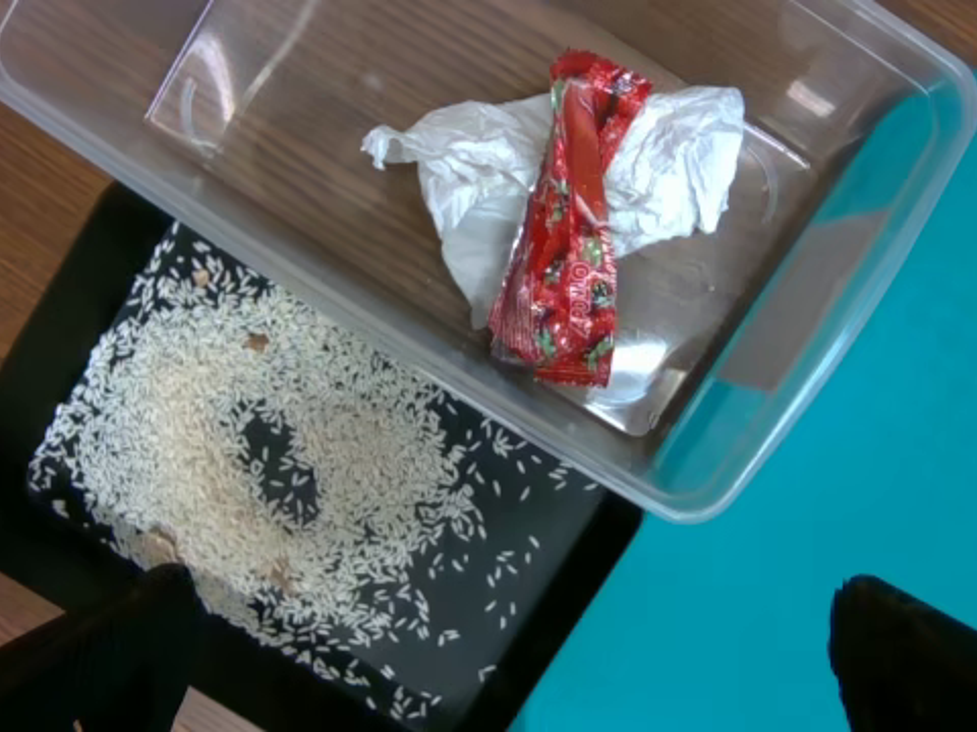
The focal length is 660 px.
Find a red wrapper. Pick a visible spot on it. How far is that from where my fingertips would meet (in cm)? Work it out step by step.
Where the fingertips would meet: at (513, 602), depth ≈ 9.5 cm
Red wrapper: at (554, 306), depth ≈ 26.8 cm
Forward = object depth - fingertip depth = 26.8 - 9.5 = 17.3 cm
Right of the fingertips ≈ 1.5 cm
Down from the fingertips ≈ -5.9 cm
Total distance = √(forward² + right² + down²) = √(17.3² + 1.5² + (-5.9)²) = 18.3 cm
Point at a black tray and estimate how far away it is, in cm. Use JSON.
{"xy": [49, 558], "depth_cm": 31.0}
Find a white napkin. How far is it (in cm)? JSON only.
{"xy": [473, 145], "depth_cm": 26.0}
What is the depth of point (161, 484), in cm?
32.0
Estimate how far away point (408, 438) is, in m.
0.319
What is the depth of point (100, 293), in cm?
30.2
